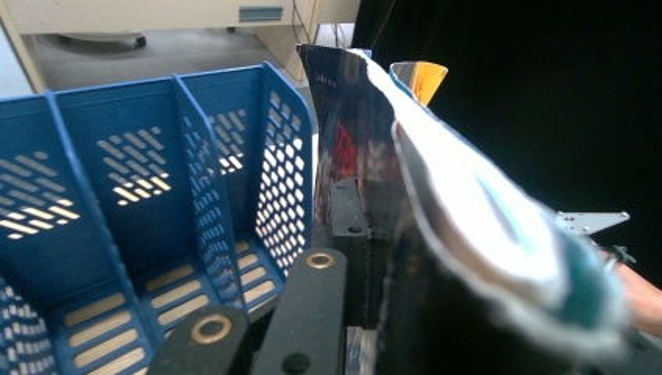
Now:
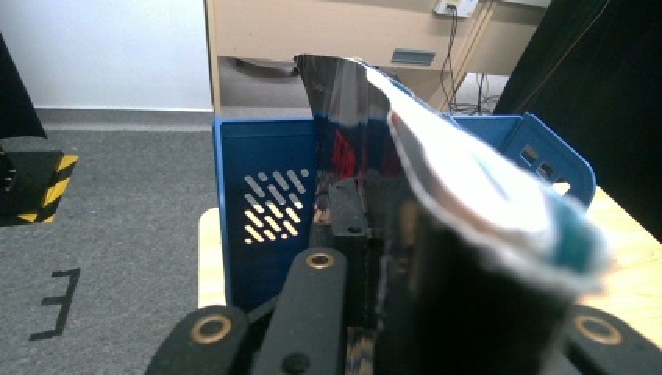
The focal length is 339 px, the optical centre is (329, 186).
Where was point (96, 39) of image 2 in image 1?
out of view
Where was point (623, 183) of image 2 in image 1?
[457, 107]
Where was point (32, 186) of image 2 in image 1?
out of view
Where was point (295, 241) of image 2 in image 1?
[81, 224]
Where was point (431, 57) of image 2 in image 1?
[279, 11]
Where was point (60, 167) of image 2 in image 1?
out of view
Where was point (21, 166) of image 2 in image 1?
out of view
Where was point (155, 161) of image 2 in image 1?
out of view
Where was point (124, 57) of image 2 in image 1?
out of view
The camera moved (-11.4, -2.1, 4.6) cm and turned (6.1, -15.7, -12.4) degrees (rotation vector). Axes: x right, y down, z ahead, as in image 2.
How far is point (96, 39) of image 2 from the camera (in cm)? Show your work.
Match in image 1: out of view, so can't triangulate
Estimated depth ≈ 125.9 cm
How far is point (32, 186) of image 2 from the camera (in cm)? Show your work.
Match in image 1: out of view, so can't triangulate
Estimated depth ≈ 116.7 cm
